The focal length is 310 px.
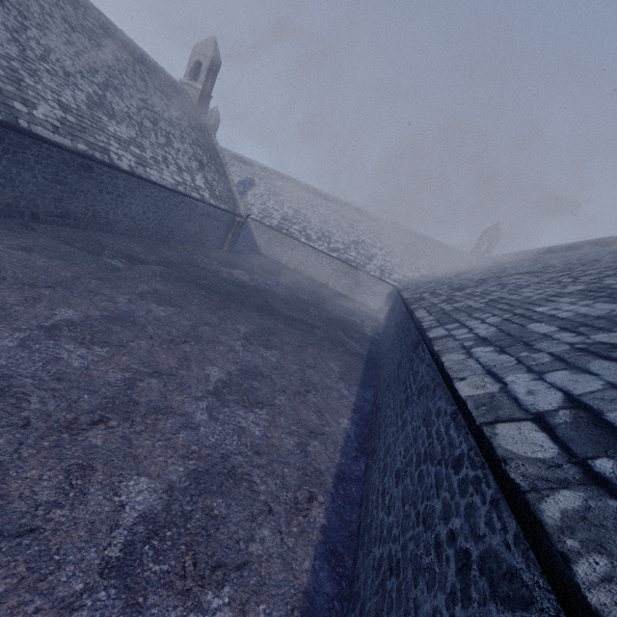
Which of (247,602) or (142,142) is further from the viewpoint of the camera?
(142,142)

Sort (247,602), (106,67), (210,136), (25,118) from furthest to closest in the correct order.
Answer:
1. (210,136)
2. (106,67)
3. (25,118)
4. (247,602)

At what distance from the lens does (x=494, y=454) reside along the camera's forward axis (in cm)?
199

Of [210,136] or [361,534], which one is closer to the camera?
[361,534]

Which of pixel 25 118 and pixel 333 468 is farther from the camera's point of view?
pixel 25 118

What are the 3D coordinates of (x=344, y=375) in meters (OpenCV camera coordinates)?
(1.20, 2.22, 10.22)

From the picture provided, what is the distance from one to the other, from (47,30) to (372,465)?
18.2 meters

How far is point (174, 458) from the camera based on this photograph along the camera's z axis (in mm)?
4379

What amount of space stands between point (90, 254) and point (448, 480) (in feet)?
39.0

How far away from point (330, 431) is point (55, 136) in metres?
12.7

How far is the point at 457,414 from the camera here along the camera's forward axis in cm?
327

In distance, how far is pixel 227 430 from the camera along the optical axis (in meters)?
5.38

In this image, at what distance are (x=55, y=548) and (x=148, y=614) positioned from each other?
1.08 meters

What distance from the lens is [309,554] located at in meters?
3.93

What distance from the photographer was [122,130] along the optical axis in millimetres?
13594

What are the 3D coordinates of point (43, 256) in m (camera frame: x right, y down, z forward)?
(-7.41, -1.44, 8.64)

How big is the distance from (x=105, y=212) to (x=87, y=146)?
8.71ft

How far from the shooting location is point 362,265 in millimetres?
30375

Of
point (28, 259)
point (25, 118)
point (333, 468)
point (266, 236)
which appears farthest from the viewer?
point (266, 236)

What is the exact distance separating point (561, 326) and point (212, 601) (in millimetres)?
5020

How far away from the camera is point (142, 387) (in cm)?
546

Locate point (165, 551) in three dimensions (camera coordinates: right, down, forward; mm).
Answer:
(-1515, 2575, 3264)

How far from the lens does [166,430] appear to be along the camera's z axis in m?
4.79
